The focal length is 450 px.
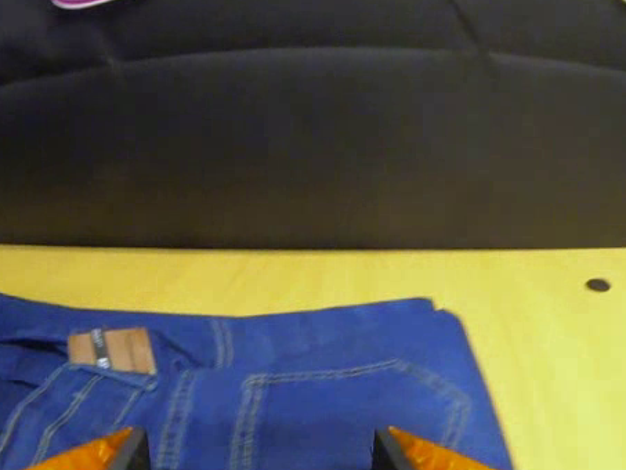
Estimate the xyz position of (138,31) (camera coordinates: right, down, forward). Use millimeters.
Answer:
(-151, -213, 340)

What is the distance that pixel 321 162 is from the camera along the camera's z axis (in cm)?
41.4

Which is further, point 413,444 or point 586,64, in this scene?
point 586,64

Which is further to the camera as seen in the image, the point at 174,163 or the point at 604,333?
the point at 174,163

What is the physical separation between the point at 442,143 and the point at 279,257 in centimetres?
22.2

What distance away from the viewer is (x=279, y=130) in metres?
0.396

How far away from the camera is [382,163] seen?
0.408 metres

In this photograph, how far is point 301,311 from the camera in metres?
0.361

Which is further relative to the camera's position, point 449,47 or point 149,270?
point 149,270

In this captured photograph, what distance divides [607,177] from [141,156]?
481 millimetres

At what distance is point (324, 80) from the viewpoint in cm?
36.2

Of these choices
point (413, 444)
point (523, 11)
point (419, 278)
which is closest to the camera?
point (413, 444)

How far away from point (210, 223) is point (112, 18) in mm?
268

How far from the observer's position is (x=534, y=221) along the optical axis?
0.421 meters

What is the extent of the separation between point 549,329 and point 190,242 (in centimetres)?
39.4

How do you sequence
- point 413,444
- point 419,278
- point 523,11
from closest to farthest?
point 413,444
point 523,11
point 419,278

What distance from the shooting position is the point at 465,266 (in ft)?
1.423

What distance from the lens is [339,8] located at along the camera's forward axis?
0.322m

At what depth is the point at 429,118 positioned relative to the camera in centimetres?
37.3

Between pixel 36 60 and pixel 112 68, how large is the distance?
9.3 cm

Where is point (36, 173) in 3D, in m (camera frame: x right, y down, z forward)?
(-0.325, -0.087, 0.447)

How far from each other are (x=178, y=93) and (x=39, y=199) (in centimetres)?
25.8

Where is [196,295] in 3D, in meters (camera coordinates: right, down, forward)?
(-0.116, 0.069, 0.430)
